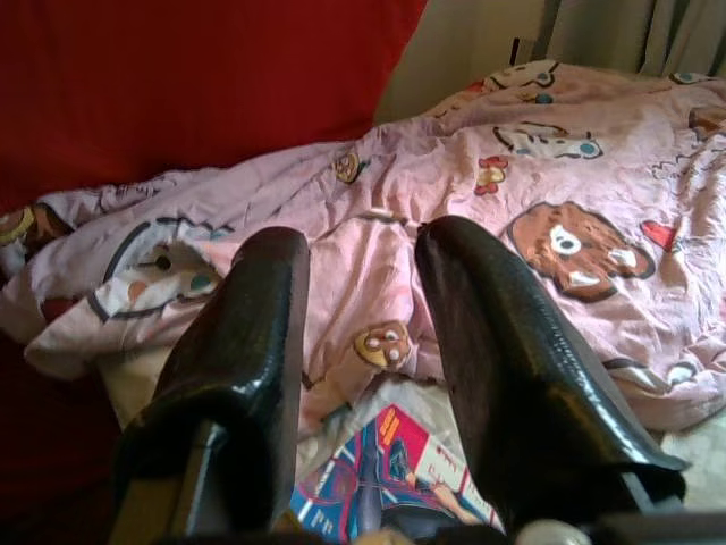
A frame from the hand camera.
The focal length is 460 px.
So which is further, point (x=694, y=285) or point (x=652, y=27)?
point (x=652, y=27)
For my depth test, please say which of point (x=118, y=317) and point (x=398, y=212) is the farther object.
point (x=398, y=212)
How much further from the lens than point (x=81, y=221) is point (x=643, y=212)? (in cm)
10.4
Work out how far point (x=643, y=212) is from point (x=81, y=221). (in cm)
85.3
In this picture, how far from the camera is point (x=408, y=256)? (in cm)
55.1
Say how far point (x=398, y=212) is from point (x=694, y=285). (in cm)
40.9
